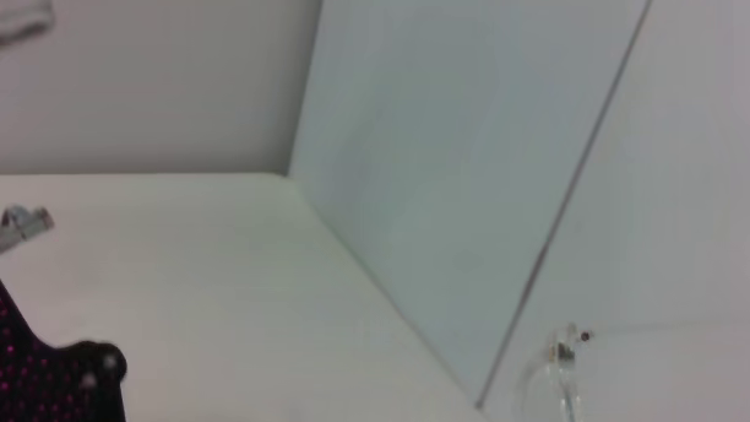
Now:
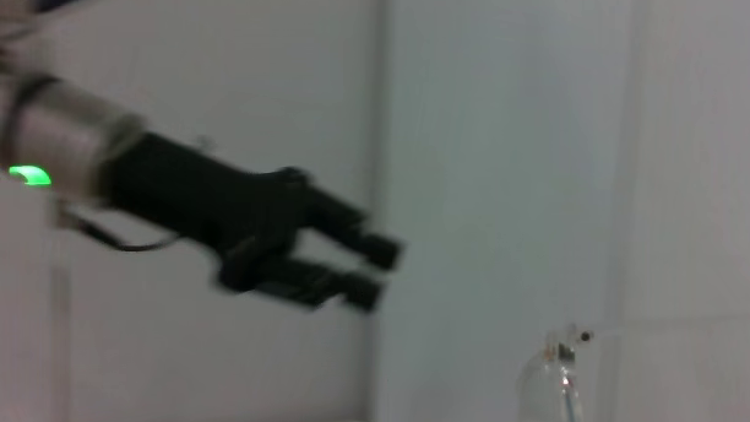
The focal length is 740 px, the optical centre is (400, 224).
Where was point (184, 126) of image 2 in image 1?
out of view
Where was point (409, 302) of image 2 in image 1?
[357, 60]
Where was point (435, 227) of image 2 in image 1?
out of view
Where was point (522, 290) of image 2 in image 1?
[499, 74]
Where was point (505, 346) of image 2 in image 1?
[464, 135]
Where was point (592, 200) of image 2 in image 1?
out of view
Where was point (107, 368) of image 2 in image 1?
out of view
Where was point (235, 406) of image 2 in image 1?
[142, 147]
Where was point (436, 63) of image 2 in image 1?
out of view
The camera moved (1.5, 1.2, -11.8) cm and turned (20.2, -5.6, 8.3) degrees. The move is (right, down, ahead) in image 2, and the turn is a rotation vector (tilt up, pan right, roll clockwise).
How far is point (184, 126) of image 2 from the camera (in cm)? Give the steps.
Match in image 1: out of view, so can't triangulate
Depth by eye ≈ 82.7 cm
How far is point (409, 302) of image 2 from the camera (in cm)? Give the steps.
Match in image 1: (357, 60)
Lens distortion: small
Without the rotation = (357, 60) rotated by (-20.2, 5.6, -8.3) degrees = (426, 326)
Disparity in y = 326 - 302 = 24 px
Pixels from centre = 326 - 224 = 102 px
Depth = (focal length * move down - pixels from centre * move ahead) / disparity = (740 * 1.2 - 102 * (-11.8)) / 24 = (888 - (-1203.6)) / 24 = 2091.6 / 24 = 87.1 cm
